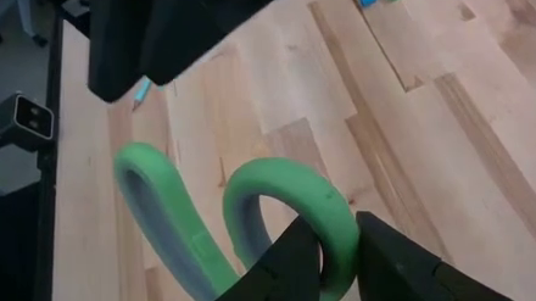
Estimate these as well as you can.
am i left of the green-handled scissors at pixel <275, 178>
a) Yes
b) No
b
